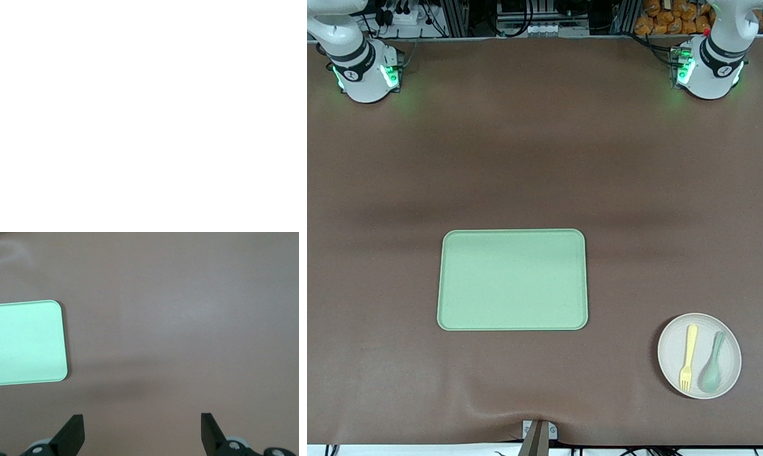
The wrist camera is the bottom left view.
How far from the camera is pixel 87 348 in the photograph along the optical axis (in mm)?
660

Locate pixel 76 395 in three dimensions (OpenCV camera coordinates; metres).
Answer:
(-0.245, 0.172, 0.672)

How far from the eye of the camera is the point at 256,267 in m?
0.614

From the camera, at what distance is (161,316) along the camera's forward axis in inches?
25.20

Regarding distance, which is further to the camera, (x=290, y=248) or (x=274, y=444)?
(x=274, y=444)

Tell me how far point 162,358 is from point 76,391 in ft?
1.012

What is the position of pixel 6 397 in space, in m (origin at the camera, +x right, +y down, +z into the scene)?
(-0.483, 0.182, 0.685)

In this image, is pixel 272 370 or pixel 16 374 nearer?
pixel 272 370

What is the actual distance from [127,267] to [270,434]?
723 millimetres

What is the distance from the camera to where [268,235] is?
606mm

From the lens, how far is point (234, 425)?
25.54 inches

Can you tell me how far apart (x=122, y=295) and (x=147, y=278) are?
0.095 metres

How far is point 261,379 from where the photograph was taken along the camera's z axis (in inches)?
24.99

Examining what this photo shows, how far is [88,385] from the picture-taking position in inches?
26.28

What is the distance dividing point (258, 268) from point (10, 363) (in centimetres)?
86.5

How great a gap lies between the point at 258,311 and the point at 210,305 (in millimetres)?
154

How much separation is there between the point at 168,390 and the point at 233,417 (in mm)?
234

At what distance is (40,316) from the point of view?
65.8 cm

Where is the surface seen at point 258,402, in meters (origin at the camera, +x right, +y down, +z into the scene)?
(0.357, 0.192, 0.640)

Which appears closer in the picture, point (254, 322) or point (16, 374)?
point (254, 322)

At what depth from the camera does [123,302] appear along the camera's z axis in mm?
644
